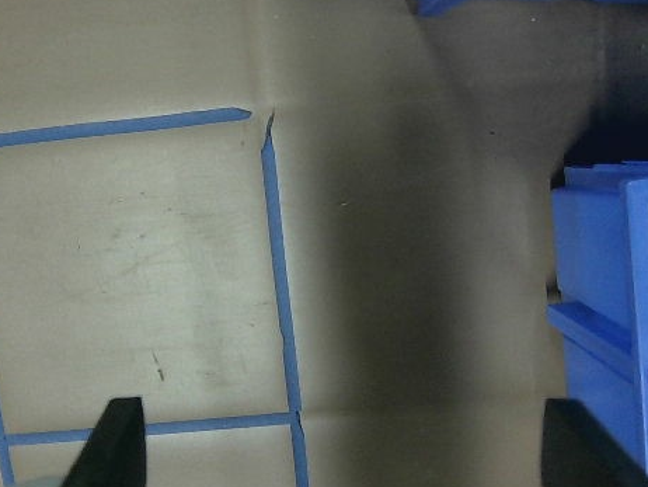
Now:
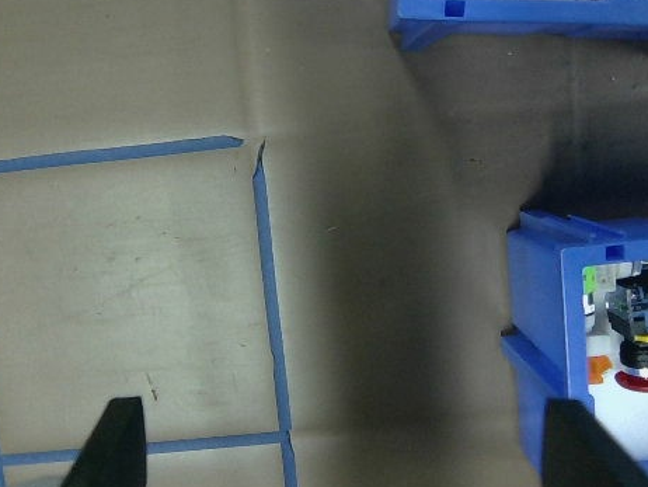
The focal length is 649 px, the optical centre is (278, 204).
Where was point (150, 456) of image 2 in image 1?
[157, 437]
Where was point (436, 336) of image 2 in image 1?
[452, 315]
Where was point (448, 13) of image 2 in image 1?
out of view
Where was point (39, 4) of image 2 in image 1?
out of view
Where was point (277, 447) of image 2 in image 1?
[286, 427]
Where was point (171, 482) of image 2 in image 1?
[179, 462]
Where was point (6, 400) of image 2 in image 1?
[10, 380]
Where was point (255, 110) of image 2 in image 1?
[264, 80]
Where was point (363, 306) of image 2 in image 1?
[376, 285]
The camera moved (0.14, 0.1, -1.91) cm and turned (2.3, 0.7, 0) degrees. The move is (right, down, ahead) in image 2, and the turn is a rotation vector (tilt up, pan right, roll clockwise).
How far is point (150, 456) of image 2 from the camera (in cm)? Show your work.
Match in image 1: (157, 437)
Lens distortion: small
With the camera's turn undone = (157, 437) rotated by (-2.3, -0.7, 0) degrees = (147, 467)
Shift in y = 467 − 456 = 11 px
Pixels from centre = 467 − 204 = 263 px
Depth = (focal length × move down − pixels from centre × move ahead) / shift = (649 × 0.1 − 263 × (-1.91)) / 11 = (64.9 − (-502.33)) / 11 = 567.23 / 11 = 51.6 cm
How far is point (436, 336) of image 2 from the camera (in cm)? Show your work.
Match in image 1: (452, 315)
Lens distortion: small
With the camera's turn undone = (452, 315) rotated by (-2.3, -0.7, 0) degrees = (445, 342)
Shift in x = 445 − 436 = 9 px, too small to triangulate
Estimated depth ≈ 50.0 cm
